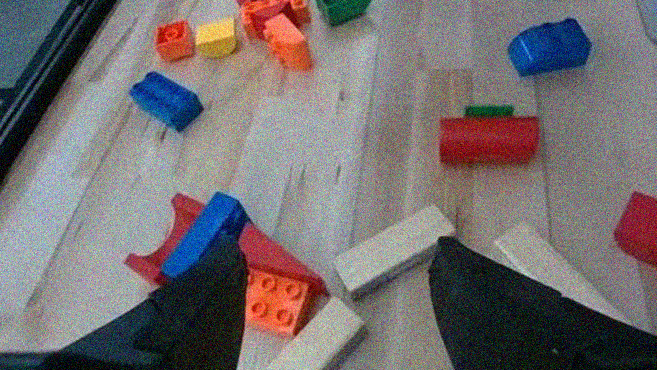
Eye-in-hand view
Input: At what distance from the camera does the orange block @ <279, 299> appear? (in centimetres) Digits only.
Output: 27.5
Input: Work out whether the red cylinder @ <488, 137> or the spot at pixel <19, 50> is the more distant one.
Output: spot at pixel <19, 50>
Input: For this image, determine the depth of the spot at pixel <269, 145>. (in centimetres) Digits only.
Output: 36.9
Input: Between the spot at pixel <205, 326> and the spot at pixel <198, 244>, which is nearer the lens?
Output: spot at pixel <205, 326>
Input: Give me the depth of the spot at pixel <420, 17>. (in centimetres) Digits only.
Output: 42.4
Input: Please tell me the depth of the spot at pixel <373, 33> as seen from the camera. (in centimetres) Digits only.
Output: 42.4
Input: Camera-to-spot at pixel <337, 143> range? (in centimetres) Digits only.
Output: 35.9
